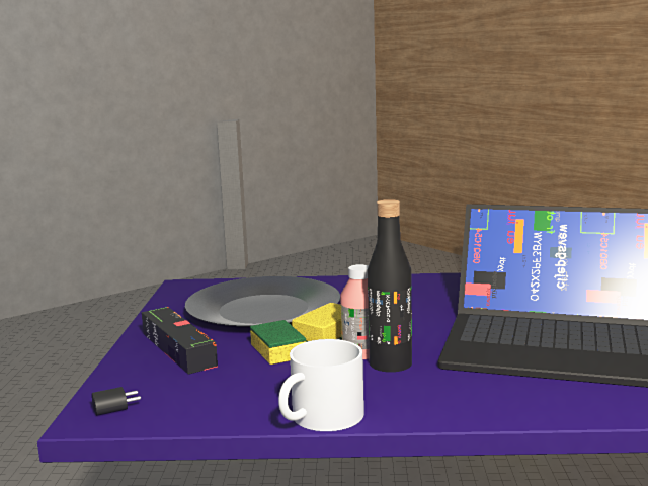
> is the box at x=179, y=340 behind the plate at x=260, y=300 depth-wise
No.
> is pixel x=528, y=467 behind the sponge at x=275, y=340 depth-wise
Yes.
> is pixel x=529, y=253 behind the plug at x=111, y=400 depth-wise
Yes.
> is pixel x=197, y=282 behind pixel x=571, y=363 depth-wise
Yes.
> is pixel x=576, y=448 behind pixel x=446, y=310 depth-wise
No.
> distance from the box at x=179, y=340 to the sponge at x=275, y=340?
Around 14 centimetres.
